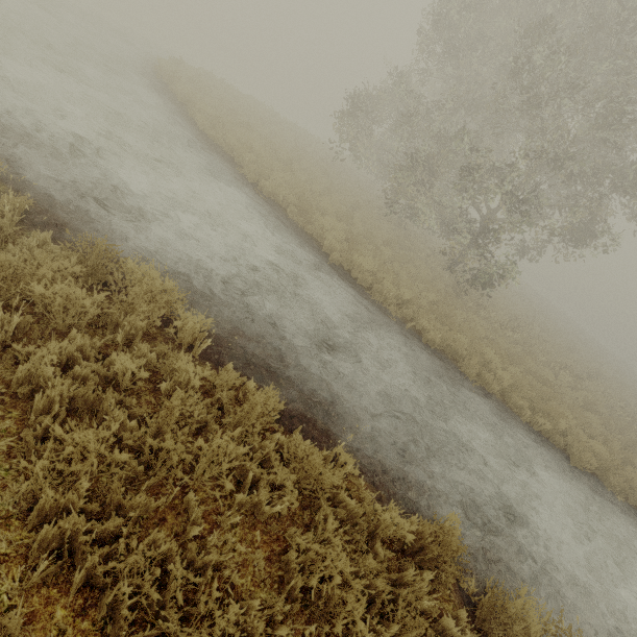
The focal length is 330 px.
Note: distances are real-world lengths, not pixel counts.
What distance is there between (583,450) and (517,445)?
2821 mm

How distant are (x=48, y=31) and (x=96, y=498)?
55.5ft

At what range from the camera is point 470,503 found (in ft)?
18.7

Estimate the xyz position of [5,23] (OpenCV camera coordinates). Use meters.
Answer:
(-9.71, -9.16, 10.45)

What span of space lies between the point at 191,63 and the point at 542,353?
31748 mm

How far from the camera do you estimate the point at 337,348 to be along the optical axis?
22.9 ft

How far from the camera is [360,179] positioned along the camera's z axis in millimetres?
25436

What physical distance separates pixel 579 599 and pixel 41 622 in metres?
7.40

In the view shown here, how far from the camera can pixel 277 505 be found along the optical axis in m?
3.44

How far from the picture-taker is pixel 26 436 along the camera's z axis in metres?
2.65

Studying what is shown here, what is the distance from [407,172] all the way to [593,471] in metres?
12.8

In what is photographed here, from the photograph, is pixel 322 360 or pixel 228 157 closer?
pixel 322 360

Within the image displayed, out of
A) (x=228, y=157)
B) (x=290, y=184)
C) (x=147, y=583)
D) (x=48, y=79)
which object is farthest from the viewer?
(x=290, y=184)

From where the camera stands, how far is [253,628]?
8.41 feet

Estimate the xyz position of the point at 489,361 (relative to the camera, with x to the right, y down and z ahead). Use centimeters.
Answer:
(564, 142, 1101)

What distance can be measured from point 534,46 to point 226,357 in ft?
45.8

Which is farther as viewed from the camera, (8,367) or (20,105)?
(20,105)

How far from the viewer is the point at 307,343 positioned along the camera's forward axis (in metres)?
6.48

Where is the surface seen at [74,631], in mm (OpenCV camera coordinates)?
(-1646, 2112, 2214)

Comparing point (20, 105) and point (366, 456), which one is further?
point (20, 105)

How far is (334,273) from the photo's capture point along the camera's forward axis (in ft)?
32.7

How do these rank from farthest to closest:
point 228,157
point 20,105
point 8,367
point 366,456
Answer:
point 228,157, point 20,105, point 366,456, point 8,367
